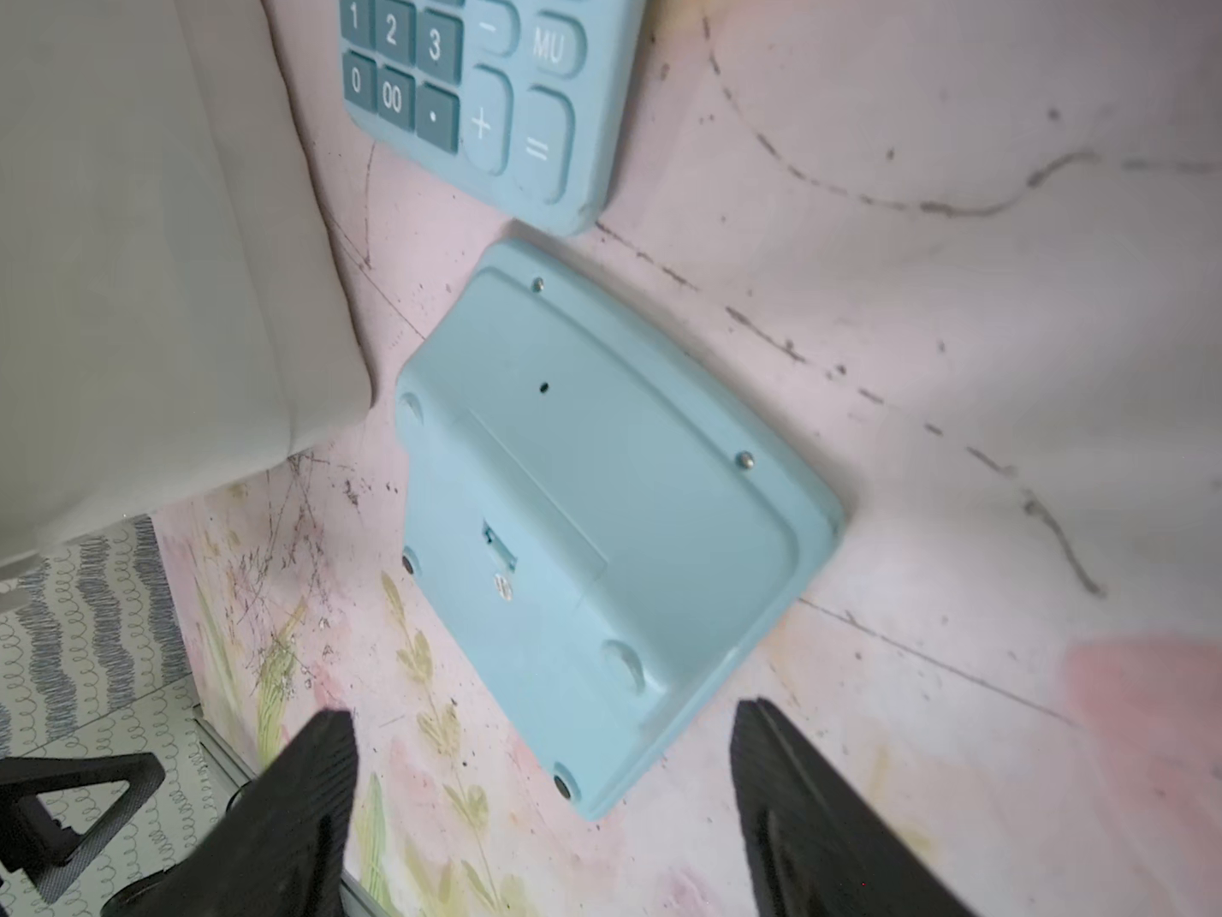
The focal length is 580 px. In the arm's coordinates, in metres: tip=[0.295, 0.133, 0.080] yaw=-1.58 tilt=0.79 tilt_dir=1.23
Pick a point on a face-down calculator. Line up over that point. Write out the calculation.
Face-down calculator: pixel (604, 519)
Going straight down, the gripper lands at: (680, 620)
Offset right in the picture ≈ -0.023 m
Offset up in the picture ≈ 0.015 m
Picture right, in the arm's axes = (cos(yaw), sin(yaw)) = (cos(-1.58), sin(-1.58)) = (-0.009, -1.000)
Picture up, in the arm's axes = (-sin(yaw), cos(yaw)) = (1.000, -0.009)
Move = offset right · picture right + offset up · picture up = -0.023 · (-0.009, -1.000) + 0.015 · (1.000, -0.009) = (0.015, 0.023) m
Goal = tip + move = (0.295, 0.133) + (0.015, 0.023) = (0.310, 0.156) m
Distance to move = √(0.015² + 0.023²) = 0.027 m
Lined up already (within 0.02 m)? 0.027 ≥ 0.02, so no
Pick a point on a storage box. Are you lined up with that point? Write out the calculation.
Storage box: pixel (63, 217)
Going straight down, the gripper lands at: (680, 620)
Offset right in the picture ≈ -0.164 m
Offset up in the picture ≈ 0.083 m
Picture right, in the arm's axes = (cos(yaw), sin(yaw)) = (cos(-1.58), sin(-1.58)) = (-0.009, -1.000)
Picture up, in the arm's axes = (-sin(yaw), cos(yaw)) = (1.000, -0.009)
Move = offset right · picture right + offset up · picture up = -0.164 · (-0.009, -1.000) + 0.083 · (1.000, -0.009) = (0.084, 0.163) m
Goal = tip + move = (0.295, 0.133) + (0.084, 0.163) = (0.379, 0.296) m
Distance to move = √(0.084² + 0.163²) = 0.183 m
Lined up (within 0.02 m)? 0.183 ≥ 0.02, so no
